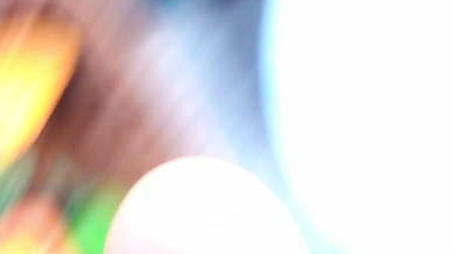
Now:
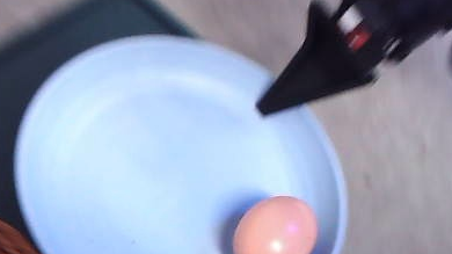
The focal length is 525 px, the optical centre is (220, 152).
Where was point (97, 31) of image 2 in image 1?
out of view
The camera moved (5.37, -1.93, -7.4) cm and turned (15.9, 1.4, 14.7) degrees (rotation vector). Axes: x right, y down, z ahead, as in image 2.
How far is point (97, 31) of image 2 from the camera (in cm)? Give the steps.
Same point in image 1: out of view, so can't triangulate
Estimated depth ≈ 49.0 cm
